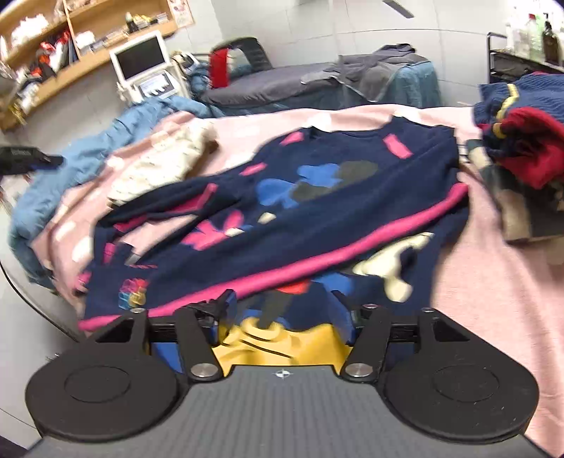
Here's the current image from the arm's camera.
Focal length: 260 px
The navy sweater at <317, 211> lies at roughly 28.1cm from the camera.
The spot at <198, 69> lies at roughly 177.2cm from the camera.
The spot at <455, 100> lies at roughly 108.0cm from the camera.
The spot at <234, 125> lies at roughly 73.7cm from the camera.
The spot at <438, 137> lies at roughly 29.6cm from the camera.
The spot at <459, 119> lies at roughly 37.0cm from the camera.
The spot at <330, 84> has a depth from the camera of 88.3cm.
